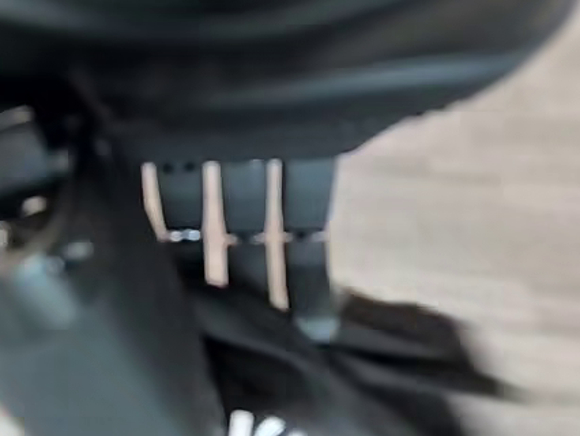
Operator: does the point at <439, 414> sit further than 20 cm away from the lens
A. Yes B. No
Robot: B
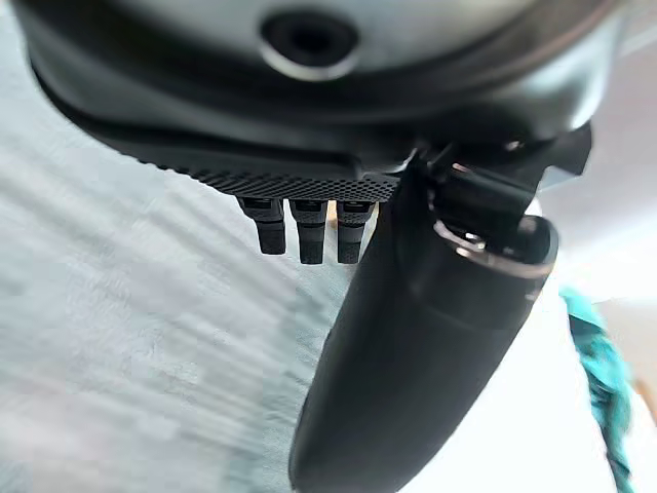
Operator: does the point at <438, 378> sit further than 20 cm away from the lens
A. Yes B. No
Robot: B
